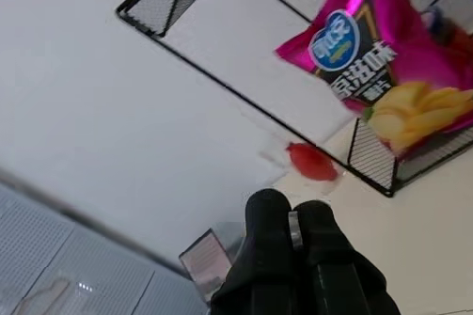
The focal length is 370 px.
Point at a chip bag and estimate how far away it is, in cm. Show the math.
Position in the image: (367, 43)
Endpoints: (326, 2), (467, 124)
Span in pixels = √((467 - 326)² + (124 - 2)²) = 186 px
Actual span ≈ 17.6 cm
Depth = focal length × actual span / span in pixels = 370 × 17.6 / 186 = 35.0 cm
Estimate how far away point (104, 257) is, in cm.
152.0
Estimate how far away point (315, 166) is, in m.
0.562
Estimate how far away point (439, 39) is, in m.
0.368
